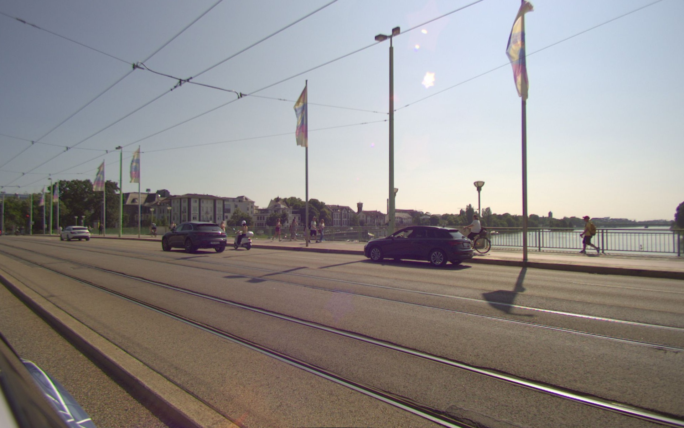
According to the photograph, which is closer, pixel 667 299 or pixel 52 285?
pixel 667 299

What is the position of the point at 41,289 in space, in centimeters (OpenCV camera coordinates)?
(-620, 157, 747)

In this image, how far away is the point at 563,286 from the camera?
8.41 metres

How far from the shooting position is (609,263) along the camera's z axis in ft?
39.1

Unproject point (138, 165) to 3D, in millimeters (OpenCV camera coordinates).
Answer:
(-21831, -5035, 39176)

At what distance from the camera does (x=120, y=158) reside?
142ft

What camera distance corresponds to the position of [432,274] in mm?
10435

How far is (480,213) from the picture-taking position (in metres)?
19.1

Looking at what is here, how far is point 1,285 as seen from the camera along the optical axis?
28.0ft

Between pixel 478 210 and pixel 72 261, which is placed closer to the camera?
pixel 72 261

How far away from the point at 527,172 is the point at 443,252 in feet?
15.6

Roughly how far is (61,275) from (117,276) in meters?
1.68

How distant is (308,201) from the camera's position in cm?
2147

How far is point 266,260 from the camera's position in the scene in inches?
574

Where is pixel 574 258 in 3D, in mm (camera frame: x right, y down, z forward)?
(9124, 1683, 13666)

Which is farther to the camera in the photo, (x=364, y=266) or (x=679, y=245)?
(x=679, y=245)

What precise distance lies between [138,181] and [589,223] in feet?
133

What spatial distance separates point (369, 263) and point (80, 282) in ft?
29.8

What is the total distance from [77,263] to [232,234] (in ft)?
21.3

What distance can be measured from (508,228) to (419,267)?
8.41 m

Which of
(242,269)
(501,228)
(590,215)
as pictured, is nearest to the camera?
(242,269)

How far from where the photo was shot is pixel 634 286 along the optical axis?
836 centimetres

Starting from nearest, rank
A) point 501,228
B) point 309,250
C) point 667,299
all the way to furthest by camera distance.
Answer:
point 667,299
point 501,228
point 309,250
